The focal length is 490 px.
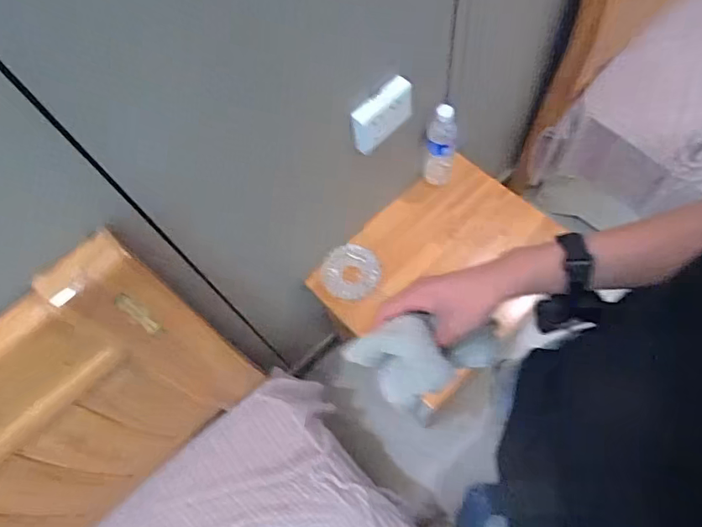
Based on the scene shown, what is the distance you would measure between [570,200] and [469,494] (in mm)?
953

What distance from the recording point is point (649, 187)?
1335mm

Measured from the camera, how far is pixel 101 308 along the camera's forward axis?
0.62 metres

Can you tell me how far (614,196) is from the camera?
57.10 inches

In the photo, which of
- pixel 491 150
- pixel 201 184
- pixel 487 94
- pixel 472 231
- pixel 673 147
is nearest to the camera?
pixel 201 184

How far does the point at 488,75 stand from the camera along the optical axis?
5.428ft

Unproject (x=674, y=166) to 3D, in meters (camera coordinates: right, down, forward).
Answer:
(0.841, -0.253, 1.268)

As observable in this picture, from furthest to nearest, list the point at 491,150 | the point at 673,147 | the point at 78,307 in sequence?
1. the point at 491,150
2. the point at 673,147
3. the point at 78,307

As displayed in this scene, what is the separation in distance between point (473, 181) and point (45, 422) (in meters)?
0.99

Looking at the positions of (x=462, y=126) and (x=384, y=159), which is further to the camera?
(x=462, y=126)

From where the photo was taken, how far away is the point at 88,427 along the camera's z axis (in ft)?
2.47

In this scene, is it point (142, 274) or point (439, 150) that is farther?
point (439, 150)

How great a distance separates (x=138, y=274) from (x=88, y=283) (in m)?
0.06

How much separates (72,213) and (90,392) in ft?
1.89

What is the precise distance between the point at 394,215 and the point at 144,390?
26.02 inches

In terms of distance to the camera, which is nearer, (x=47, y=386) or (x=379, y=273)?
(x=47, y=386)

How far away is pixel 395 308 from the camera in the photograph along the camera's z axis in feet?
1.65

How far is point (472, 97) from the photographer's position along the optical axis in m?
1.71

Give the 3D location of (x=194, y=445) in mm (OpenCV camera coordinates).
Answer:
(-331, 386, 1023)

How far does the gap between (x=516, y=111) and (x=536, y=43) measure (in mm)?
247

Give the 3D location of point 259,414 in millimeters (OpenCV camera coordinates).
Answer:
(-195, 324, 1039)

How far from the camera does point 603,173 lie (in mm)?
1420

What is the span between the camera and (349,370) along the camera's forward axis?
170.3 cm
